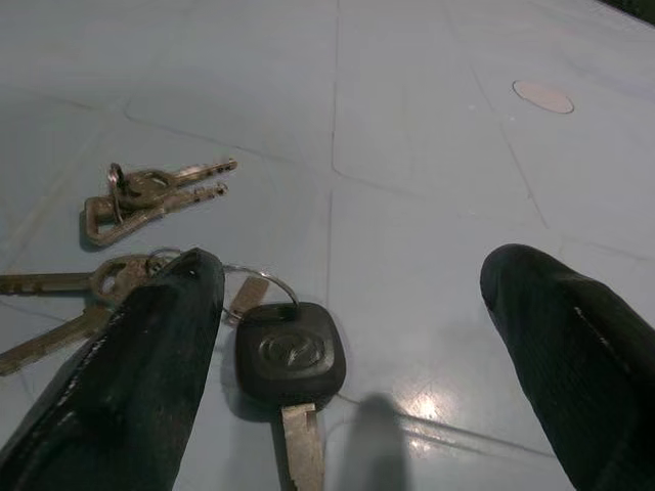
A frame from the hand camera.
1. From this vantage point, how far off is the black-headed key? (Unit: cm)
12.3 centimetres
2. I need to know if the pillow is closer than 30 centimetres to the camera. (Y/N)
This photo doesn't show any pillow.
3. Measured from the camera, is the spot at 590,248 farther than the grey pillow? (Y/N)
This photo doesn't show any grey pillow.
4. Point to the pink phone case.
I can't tell, because I don't see any pink phone case.
